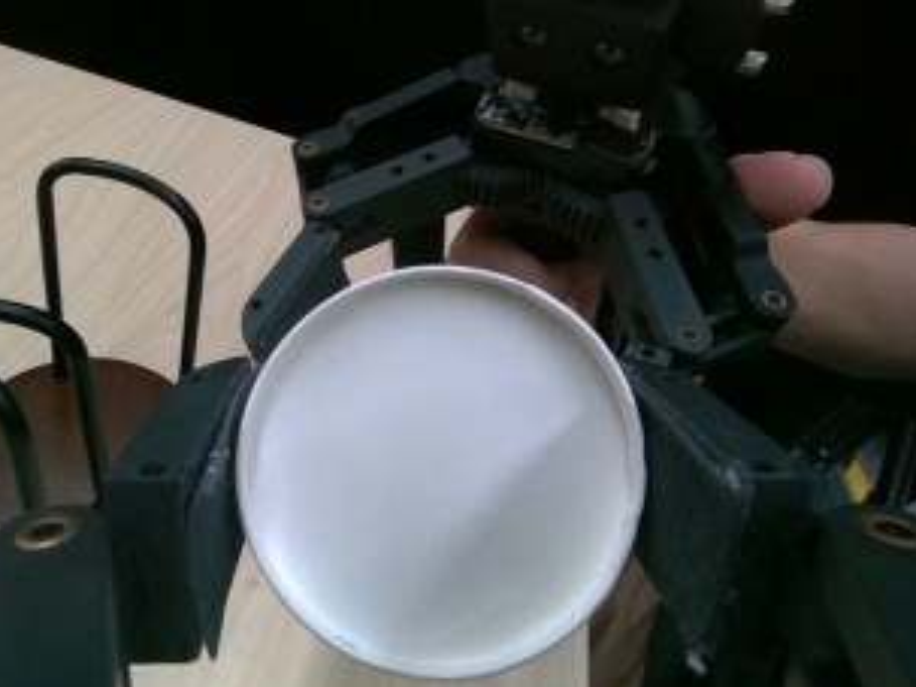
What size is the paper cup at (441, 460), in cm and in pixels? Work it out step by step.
Physical size ≈ 5.2 cm
Edges: (441, 267), (441, 676)
Apparent size = 676 - 267 = 409 px
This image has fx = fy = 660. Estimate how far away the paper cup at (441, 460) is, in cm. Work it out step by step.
Distance = focal length · physical size / apparent size = 660 · 5.2 / 409 = 8.4 cm
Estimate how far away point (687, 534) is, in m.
0.08
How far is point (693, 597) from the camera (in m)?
0.08
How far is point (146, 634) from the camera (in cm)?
7.2
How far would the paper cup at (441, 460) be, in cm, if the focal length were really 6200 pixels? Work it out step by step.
Distance = focal length · physical size / apparent size = 6200 · 5.2 / 409 = 78.8 cm
